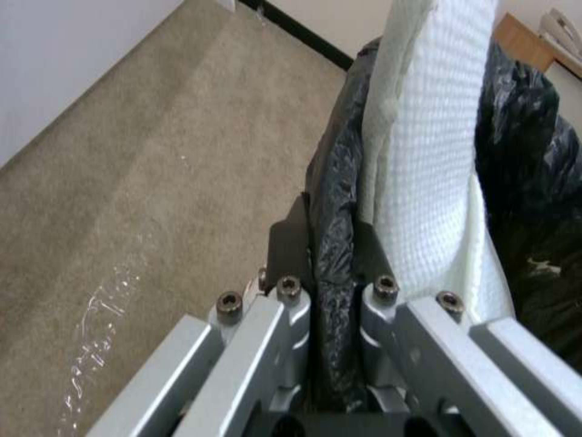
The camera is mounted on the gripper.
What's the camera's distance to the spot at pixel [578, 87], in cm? 91.2
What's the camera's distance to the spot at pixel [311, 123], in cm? 93.3
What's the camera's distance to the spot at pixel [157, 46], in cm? 79.5
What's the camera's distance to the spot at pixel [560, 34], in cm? 99.1
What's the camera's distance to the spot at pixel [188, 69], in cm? 80.1
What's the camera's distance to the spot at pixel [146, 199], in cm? 54.0
